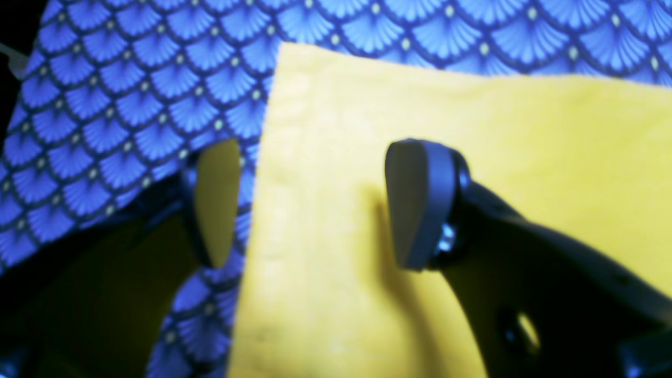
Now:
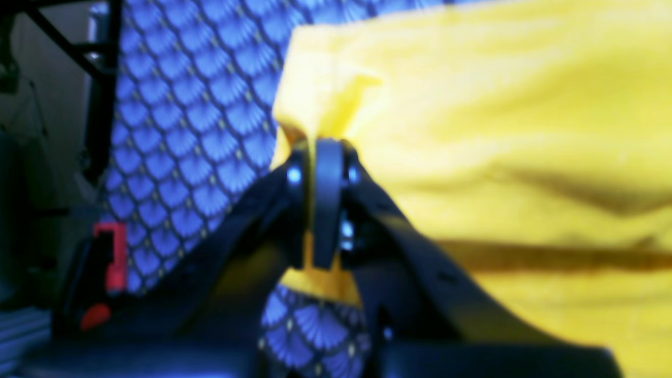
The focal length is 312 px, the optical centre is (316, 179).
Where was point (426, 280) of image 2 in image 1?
on the gripper
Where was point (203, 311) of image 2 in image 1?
on the gripper
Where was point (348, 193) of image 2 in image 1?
on the gripper
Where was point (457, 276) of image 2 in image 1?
on the gripper
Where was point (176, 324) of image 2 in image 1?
on the gripper
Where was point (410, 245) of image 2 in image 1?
on the gripper
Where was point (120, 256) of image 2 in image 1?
out of view
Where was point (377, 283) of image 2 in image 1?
on the gripper
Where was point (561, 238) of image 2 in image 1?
out of view
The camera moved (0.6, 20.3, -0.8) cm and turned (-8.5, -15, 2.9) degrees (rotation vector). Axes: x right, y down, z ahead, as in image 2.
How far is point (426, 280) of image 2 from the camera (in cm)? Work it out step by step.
In image 1: it moves with the camera, so can't triangulate
Depth ≈ 6.1 cm
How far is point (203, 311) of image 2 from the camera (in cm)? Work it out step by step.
In image 1: it moves with the camera, so can't triangulate
Depth ≈ 5.5 cm
